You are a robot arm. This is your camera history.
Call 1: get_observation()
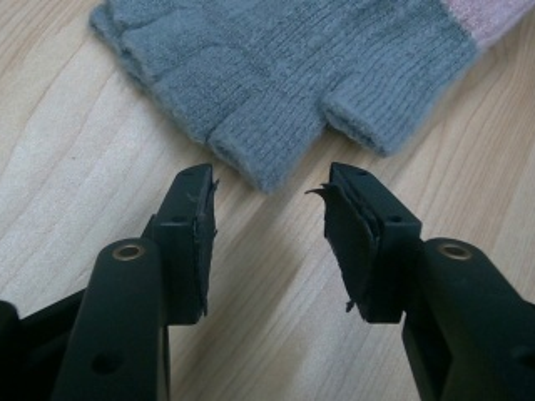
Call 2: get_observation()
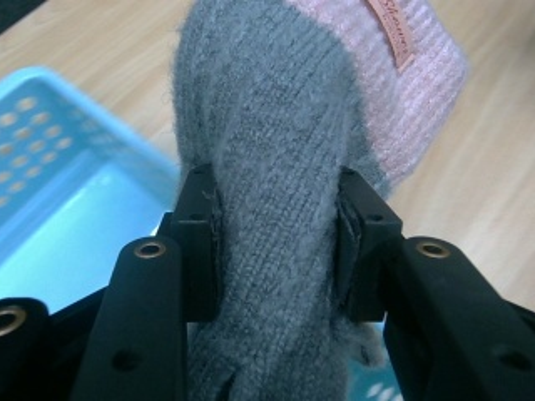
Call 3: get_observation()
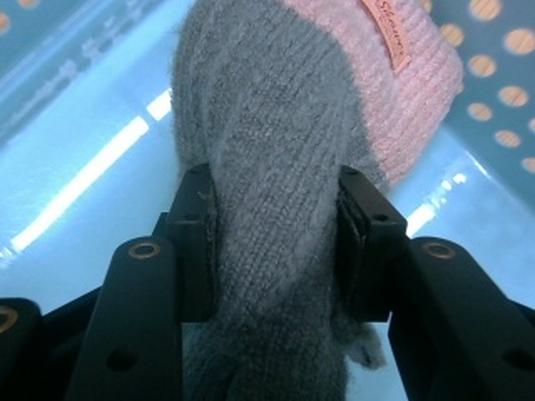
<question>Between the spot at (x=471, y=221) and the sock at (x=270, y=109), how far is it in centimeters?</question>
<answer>12</answer>
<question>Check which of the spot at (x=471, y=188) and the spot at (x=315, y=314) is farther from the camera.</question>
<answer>spot at (x=471, y=188)</answer>
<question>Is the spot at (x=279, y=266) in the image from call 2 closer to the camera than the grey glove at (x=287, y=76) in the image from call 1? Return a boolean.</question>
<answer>true</answer>
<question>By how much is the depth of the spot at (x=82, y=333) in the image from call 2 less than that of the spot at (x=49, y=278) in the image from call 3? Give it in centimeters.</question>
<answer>8</answer>
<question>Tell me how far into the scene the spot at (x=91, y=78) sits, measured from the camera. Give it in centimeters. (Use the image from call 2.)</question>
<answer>32</answer>
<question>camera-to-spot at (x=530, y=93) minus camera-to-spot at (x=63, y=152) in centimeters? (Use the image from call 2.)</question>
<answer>6</answer>
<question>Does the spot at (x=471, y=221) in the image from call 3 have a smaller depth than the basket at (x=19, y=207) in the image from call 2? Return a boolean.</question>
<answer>true</answer>
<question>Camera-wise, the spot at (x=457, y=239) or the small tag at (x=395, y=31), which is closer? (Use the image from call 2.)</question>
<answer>small tag at (x=395, y=31)</answer>
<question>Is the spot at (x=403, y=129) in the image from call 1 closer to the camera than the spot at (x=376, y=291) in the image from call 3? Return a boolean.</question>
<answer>false</answer>
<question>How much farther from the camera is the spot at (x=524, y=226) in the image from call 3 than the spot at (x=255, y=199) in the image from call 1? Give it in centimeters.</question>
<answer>4</answer>
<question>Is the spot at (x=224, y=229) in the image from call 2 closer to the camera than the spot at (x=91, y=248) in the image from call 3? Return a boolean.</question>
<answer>true</answer>
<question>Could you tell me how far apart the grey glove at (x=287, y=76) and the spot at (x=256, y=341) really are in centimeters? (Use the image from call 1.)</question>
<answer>9</answer>
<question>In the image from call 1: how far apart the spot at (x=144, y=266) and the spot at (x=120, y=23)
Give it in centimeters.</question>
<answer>10</answer>
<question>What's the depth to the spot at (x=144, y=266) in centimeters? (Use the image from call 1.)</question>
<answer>7</answer>
